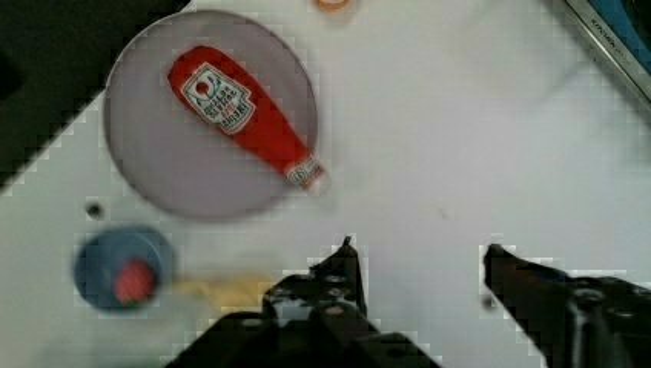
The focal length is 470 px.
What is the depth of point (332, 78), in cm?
58.0
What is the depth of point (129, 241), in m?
0.559
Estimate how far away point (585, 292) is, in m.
0.130
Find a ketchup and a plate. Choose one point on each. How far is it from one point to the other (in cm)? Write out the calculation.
Ketchup: pixel (251, 115), depth ≈ 53.3 cm
Plate: pixel (154, 167), depth ≈ 56.2 cm
Offset across the image ≈ 13.3 cm
Depth offset = 56.2 − 53.3 = 2.9 cm
Total distance = √(offset across the image² + depth offset²) = √(13.3² + 2.9²) = 13.6 cm
